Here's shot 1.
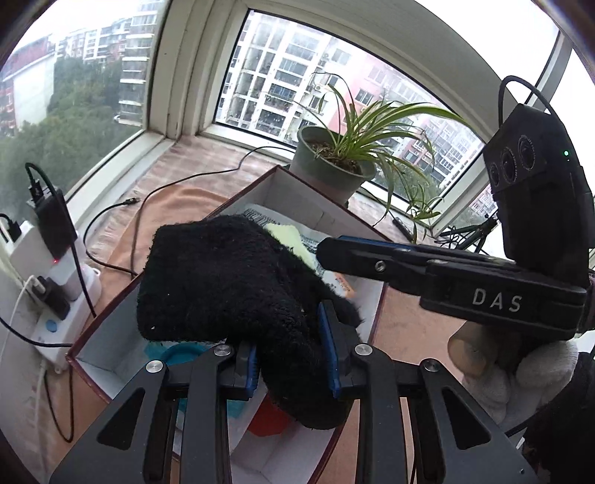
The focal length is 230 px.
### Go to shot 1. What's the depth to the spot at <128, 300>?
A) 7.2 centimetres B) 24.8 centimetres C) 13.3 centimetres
C) 13.3 centimetres

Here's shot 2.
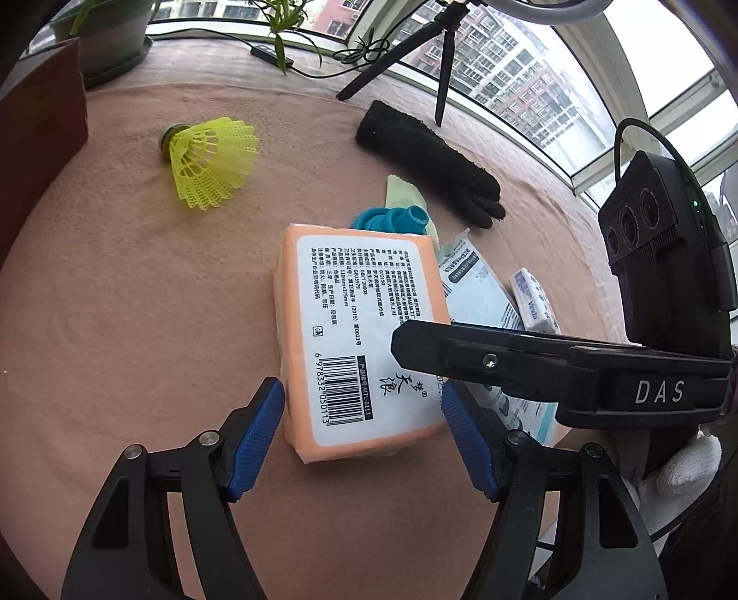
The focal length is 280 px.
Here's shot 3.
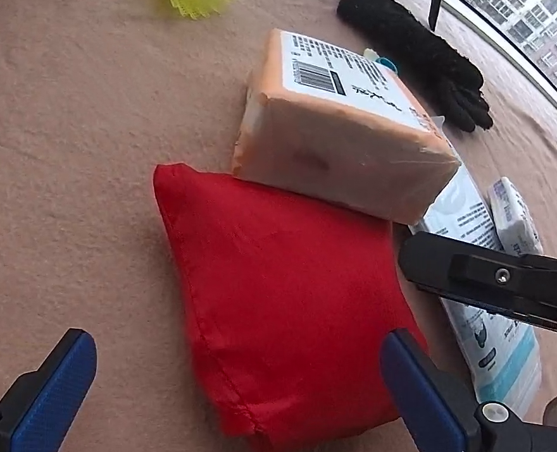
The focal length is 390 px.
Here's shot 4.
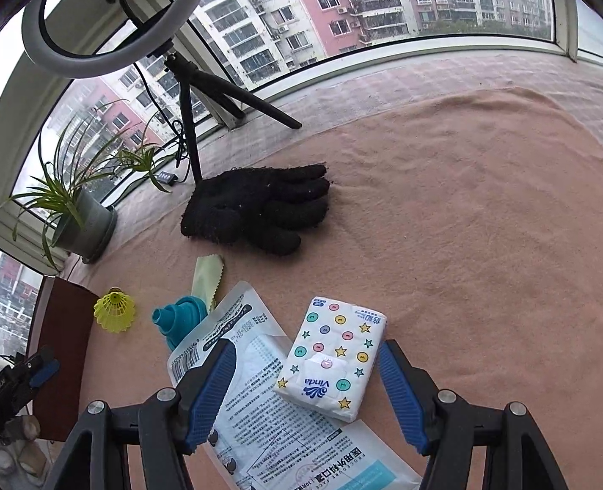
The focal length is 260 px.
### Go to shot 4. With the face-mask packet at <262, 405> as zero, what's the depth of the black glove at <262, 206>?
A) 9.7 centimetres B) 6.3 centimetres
A) 9.7 centimetres

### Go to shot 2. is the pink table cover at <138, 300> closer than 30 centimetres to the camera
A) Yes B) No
A) Yes

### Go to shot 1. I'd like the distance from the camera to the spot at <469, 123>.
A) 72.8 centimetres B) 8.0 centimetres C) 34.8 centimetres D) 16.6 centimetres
C) 34.8 centimetres

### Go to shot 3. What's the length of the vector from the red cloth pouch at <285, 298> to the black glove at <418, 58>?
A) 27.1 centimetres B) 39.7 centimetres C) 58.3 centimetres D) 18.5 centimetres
A) 27.1 centimetres

